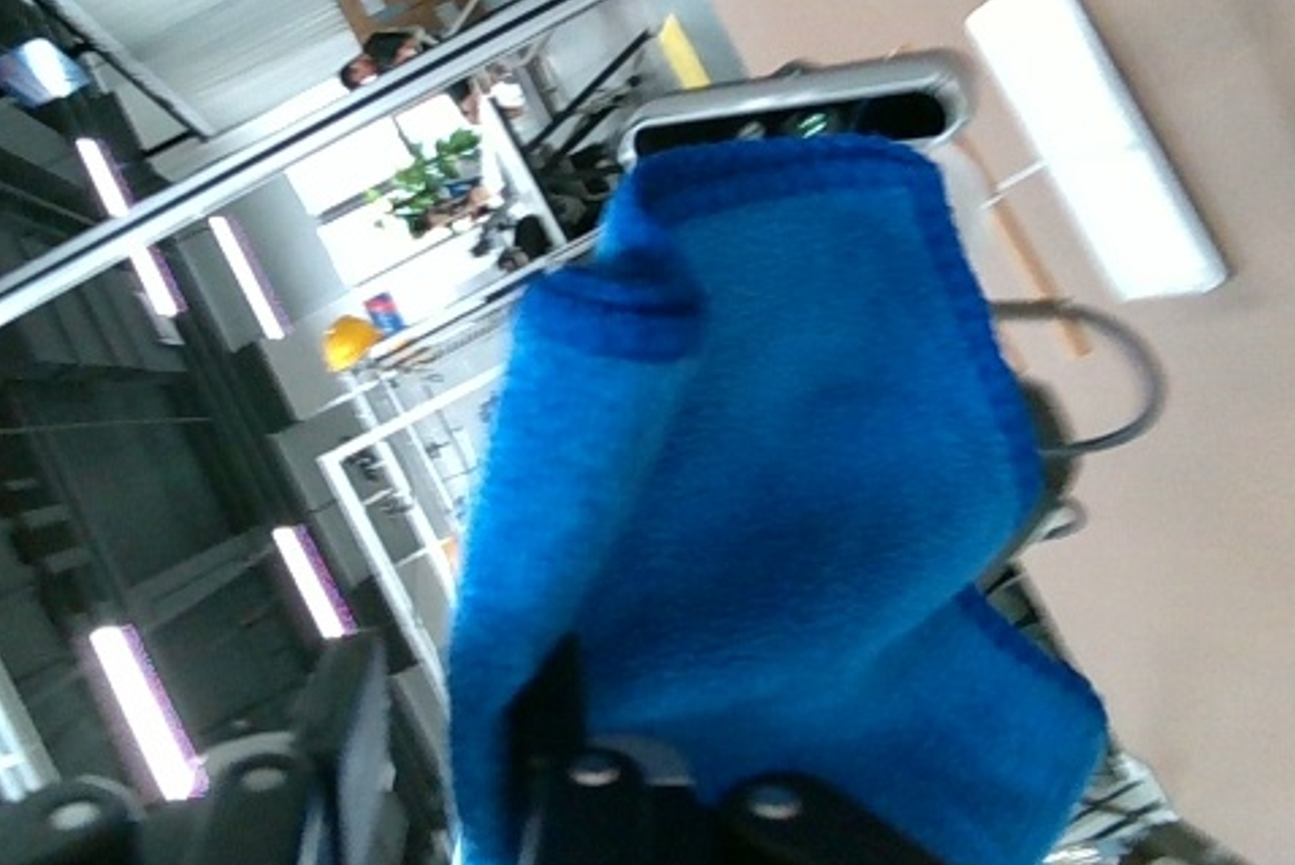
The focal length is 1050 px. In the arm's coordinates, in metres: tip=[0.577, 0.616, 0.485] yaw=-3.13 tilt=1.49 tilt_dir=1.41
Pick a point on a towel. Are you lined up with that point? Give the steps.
Towel: pixel (784, 440)
Spot straight below the gripper: right of the image
Error right in the image ≈ -0.015 m
Error up in the image ≈ 0.020 m
Image right, in the arm's axes = (cos(yaw), sin(yaw)) = (cos(-3.13), sin(-3.13)) = (-1.000, -0.012)
Image up, in the arm's axes = (-sin(yaw), cos(yaw)) = (0.012, -1.000)
Move = error right × image right + error up × image up = -0.015 × (-1.000, -0.012) + 0.020 × (0.012, -1.000) = (0.015, -0.020) m
Goal = tip + move = (0.577, 0.616) + (0.015, -0.020) = (0.592, 0.596) m
Distance to move = √(0.015² + (-0.020)²) = 0.025 m
Lined up (within 0.02 m)? 0.025 ≥ 0.02, so no
